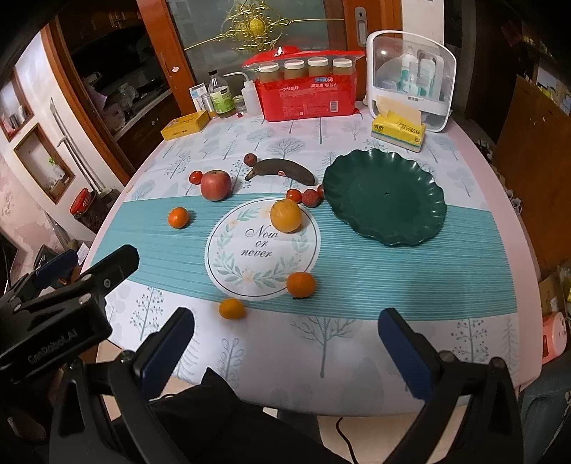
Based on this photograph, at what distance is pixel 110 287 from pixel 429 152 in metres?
0.637

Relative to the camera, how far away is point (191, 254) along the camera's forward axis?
37.9 cm

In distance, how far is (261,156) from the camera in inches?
19.81

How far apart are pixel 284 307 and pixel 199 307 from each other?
13.9 cm

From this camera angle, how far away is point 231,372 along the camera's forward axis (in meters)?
0.263

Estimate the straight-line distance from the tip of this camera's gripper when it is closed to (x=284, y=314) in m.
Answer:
0.180

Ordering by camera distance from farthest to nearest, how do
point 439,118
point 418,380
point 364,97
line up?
point 364,97 → point 439,118 → point 418,380

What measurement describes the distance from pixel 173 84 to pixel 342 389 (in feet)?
3.612

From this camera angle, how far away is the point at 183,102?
72.4cm

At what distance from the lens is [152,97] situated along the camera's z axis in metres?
1.279

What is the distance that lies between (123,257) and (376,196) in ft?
1.282

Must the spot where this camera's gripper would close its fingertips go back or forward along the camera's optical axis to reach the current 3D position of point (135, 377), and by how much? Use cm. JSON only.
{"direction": "back", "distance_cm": 7.0}

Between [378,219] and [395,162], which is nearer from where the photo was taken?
[378,219]

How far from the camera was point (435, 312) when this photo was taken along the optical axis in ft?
0.840

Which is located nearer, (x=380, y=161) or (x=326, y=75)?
(x=380, y=161)

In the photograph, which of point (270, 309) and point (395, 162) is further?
point (395, 162)

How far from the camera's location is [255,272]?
34.0 cm

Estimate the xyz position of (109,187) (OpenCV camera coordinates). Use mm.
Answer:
(-1299, -424, 1172)

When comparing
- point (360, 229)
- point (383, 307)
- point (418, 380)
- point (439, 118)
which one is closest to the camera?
point (418, 380)

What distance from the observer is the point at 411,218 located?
0.335 m

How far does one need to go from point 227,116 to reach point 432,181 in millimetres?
705

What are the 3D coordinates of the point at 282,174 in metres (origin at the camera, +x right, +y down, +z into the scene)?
(-0.008, -0.148, 0.436)

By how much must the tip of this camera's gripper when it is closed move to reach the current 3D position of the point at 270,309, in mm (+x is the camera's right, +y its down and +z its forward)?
(-24, 55, 176)

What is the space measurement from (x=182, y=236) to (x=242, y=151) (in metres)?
0.275

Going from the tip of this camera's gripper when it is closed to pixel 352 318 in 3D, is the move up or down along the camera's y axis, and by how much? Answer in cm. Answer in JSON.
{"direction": "down", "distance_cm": 6.4}

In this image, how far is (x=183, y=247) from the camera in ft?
1.284

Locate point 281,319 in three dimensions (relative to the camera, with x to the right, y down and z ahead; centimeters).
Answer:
(-0.6, 10.4, 29.5)
